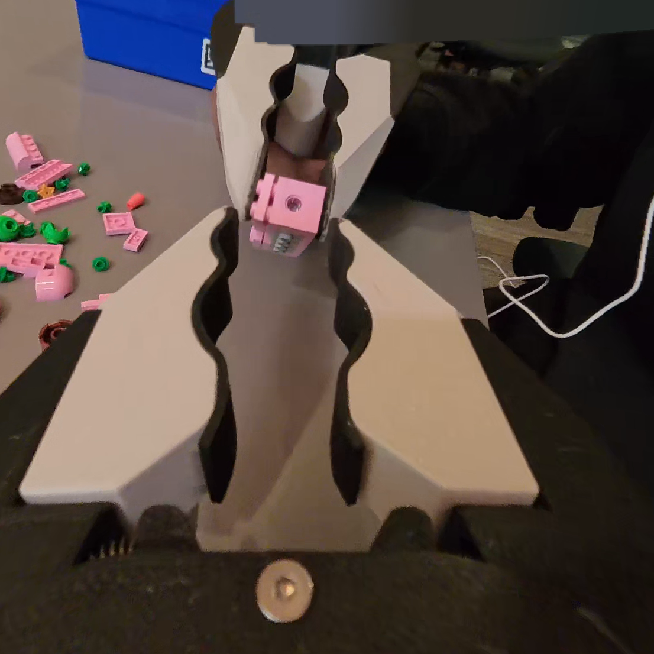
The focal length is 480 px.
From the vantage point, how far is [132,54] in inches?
15.73

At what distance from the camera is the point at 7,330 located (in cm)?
20.7

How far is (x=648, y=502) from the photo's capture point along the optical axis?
0.678 feet

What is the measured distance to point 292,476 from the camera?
20.2 cm

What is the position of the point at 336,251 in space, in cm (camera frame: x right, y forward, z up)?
(0.1, 12.7, 2.2)

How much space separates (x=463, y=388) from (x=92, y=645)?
60 mm

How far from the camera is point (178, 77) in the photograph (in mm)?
414

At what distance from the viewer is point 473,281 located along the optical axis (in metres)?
0.326

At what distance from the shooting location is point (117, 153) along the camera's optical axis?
317 mm

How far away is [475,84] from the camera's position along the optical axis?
34.1 cm

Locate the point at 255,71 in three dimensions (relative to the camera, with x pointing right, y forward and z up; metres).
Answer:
(-0.029, 0.175, 0.103)

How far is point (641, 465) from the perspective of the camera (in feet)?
0.702

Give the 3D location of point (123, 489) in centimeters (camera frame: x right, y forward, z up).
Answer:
(-2.8, 6.5, -2.1)
